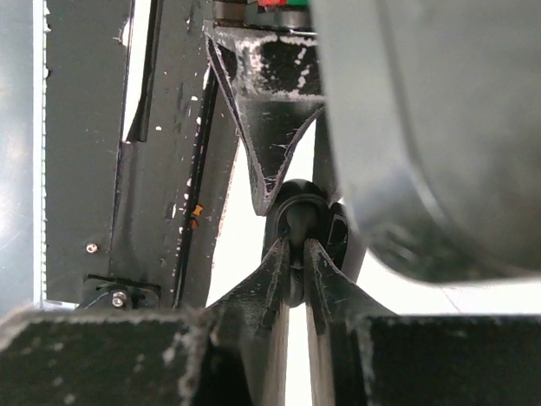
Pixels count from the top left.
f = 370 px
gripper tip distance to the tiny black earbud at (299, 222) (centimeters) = 0.9
